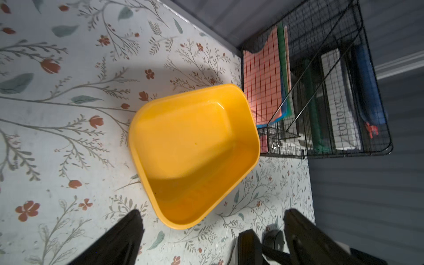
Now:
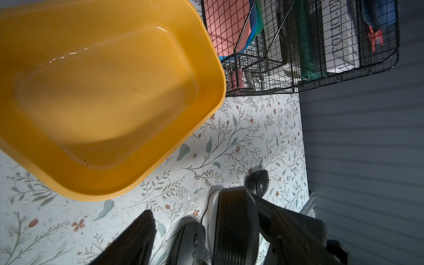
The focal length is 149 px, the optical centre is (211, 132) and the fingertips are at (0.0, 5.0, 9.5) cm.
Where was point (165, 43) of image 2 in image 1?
[218, 113]
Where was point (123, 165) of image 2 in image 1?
[179, 202]
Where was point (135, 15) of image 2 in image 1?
[206, 96]
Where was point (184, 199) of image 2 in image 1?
[213, 245]
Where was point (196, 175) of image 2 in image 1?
[225, 223]
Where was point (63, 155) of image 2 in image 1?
[146, 186]
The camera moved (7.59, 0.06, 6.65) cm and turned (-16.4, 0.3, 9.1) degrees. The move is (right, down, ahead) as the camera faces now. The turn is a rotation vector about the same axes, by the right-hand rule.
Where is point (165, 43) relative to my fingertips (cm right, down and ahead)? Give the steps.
In image 1: (218, 113)
Lens distortion: small
Without the rotation = (218, 113) rotated by (16.4, -0.3, -9.1) degrees = (211, 66)
Shift in x = 211 - 165 = 46 px
Pixels from centre = 211 - 211 = 0 px
Depth = (focal length * move right - pixels from centre * move ahead) / shift = (149 * 7.59 - 0 * 6.65) / 46 = (1130.91 - 0) / 46 = 1130.91 / 46 = 24.6 cm
Right of the camera: about -7.6 cm
Down from the camera: about -13.9 cm
Offset = (right, down, depth) - fingertips = (-7.6, -13.9, 24.6) - (0.0, 5.0, 9.5) = (-7.6, -18.9, 15.1) cm
Is that point where the fingertips would close? no
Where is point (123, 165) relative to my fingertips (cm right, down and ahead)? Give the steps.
In image 1: (179, 202)
Lens distortion: small
Without the rotation = (179, 202) rotated by (16.4, -0.3, -9.1) degrees = (188, 159)
Shift in x = 188 - 123 = 65 px
Pixels from centre = 188 - 211 = -23 px
Depth = (focal length * move right - pixels from centre * move ahead) / shift = (149 * 7.59 - (-23) * 6.65) / 65 = (1130.91 - (-152.95)) / 65 = 1283.86 / 65 = 19.8 cm
Right of the camera: about -11.8 cm
Down from the camera: about 4.1 cm
Offset = (right, down, depth) - fingertips = (-11.8, 4.1, 19.8) - (0.0, 5.0, 9.5) = (-11.8, -0.9, 10.3) cm
Is that point where the fingertips would close? no
